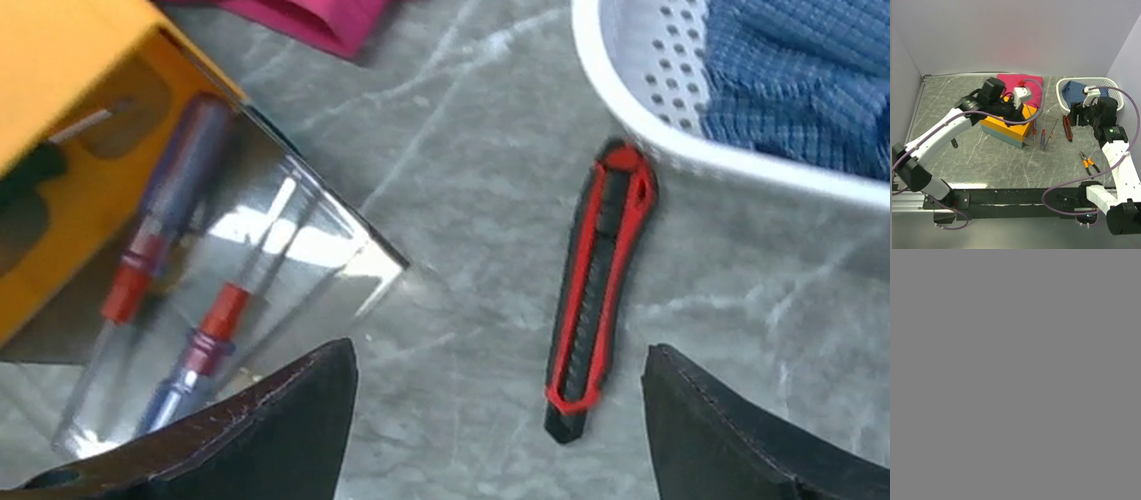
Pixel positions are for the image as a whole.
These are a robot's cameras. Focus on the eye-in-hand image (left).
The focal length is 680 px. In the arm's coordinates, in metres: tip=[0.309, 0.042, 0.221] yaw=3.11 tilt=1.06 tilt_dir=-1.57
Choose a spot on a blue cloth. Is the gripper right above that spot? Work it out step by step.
Blue cloth: pixel (868, 3)
Spot straight below the gripper: (536, 385)
Offset right in the image ≈ 0.166 m
Offset up in the image ≈ 0.182 m
Image right, in the arm's axes = (cos(yaw), sin(yaw)) = (cos(3.11), sin(3.11)) = (-1.000, 0.032)
Image up, in the arm's axes = (-sin(yaw), cos(yaw)) = (-0.032, -1.000)
Move = offset right × image right + offset up × image up = 0.166 × (-1.000, 0.032) + 0.182 × (-0.032, -1.000) = (-0.172, -0.177) m
Target = tip + move = (0.309, 0.042) + (-0.172, -0.177) = (0.137, -0.135) m
Distance to move = √((-0.172)² + (-0.177)²) = 0.247 m
Lined up (within 0.02 m)? 0.247 ≥ 0.02, so no
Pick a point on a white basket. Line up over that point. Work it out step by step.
White basket: pixel (610, 56)
Spot straight below the gripper: (536, 385)
Offset right in the image ≈ 0.037 m
Offset up in the image ≈ 0.139 m
Image right, in the arm's axes = (cos(yaw), sin(yaw)) = (cos(3.11), sin(3.11)) = (-1.000, 0.032)
Image up, in the arm's axes = (-sin(yaw), cos(yaw)) = (-0.032, -1.000)
Move = offset right × image right + offset up × image up = 0.037 × (-1.000, 0.032) + 0.139 × (-0.032, -1.000) = (-0.041, -0.138) m
Target = tip + move = (0.309, 0.042) + (-0.041, -0.138) = (0.268, -0.096) m
Distance to move = √((-0.041)² + (-0.138)²) = 0.144 m
Lined up before the move (within 0.02 m)? 0.144 ≥ 0.02, so no
